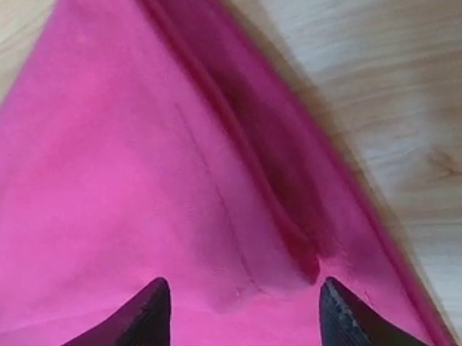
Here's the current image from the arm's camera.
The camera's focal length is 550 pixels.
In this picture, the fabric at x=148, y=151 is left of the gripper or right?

left

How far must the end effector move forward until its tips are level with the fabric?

about 3.5 cm

